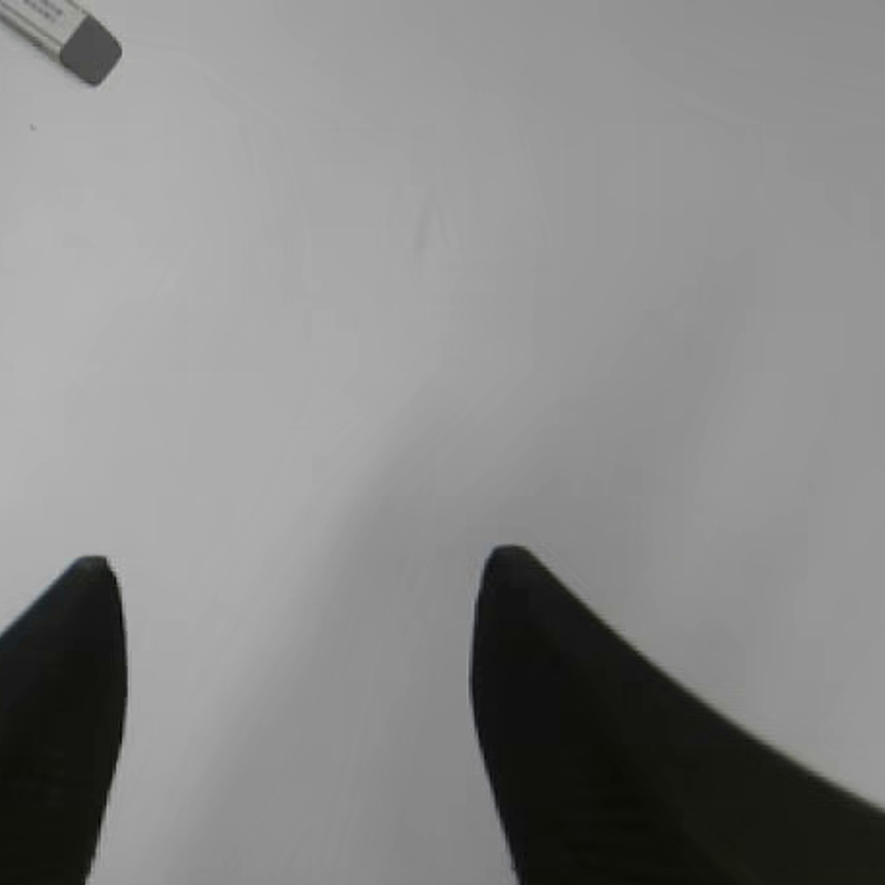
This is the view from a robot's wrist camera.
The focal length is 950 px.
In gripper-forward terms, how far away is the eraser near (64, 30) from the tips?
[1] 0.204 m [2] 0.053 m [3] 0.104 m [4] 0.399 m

1

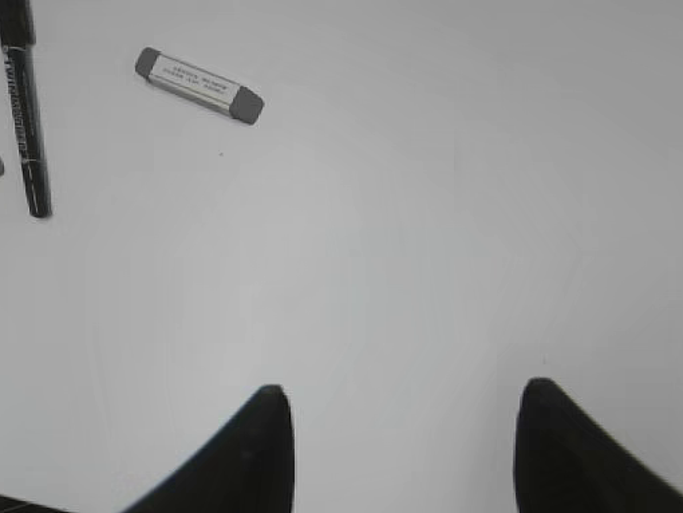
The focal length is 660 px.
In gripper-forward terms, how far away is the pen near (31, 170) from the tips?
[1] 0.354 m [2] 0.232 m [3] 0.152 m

2

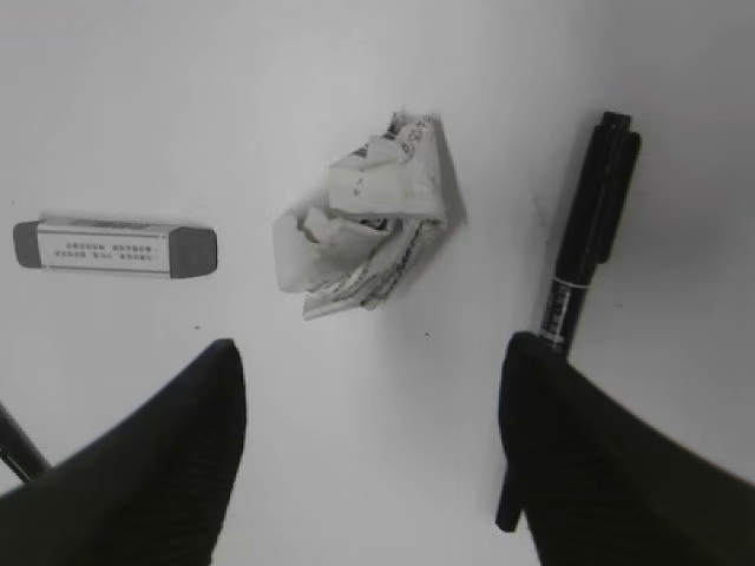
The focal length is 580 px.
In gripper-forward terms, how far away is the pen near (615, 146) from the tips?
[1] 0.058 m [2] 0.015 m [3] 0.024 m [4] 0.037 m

1

